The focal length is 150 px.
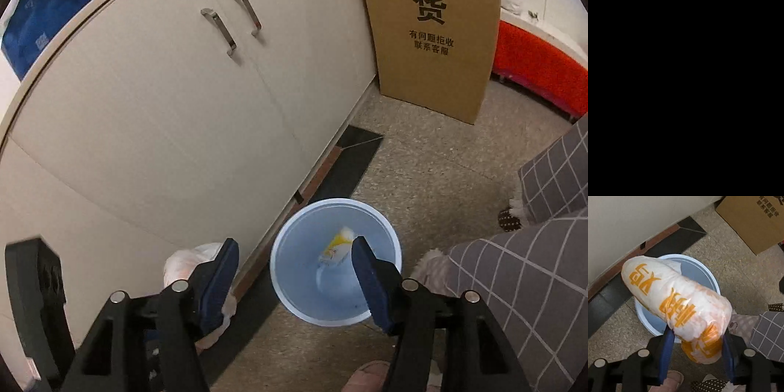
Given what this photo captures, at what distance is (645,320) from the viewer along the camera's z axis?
356mm

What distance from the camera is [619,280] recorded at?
606mm

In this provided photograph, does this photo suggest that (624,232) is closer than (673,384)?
Yes

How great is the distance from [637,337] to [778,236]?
94.6 cm

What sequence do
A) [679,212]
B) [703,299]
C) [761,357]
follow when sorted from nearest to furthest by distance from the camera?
[761,357] < [703,299] < [679,212]

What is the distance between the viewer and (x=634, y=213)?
0.361 metres

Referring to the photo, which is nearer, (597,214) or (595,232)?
(597,214)

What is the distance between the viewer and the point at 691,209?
2.172 ft

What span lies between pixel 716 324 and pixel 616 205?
33.9 cm

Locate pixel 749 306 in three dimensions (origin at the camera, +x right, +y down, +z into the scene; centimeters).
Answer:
(37.5, 7.8, 82.2)

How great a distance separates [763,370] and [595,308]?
63.8 cm

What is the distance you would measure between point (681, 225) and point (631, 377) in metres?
0.836

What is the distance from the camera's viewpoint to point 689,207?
0.635 m

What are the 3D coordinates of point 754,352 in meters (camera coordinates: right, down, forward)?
(0.039, 0.035, 0.076)

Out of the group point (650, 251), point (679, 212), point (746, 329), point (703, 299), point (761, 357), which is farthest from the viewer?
point (650, 251)

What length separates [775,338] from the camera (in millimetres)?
273

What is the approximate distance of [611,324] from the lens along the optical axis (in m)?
0.553

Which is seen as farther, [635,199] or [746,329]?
[746,329]

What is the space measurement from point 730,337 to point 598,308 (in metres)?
0.605

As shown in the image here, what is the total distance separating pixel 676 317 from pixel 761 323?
294 millimetres

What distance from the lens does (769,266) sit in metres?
0.976

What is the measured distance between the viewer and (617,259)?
532 millimetres

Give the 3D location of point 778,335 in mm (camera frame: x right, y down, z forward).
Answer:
(197, 92, 267)
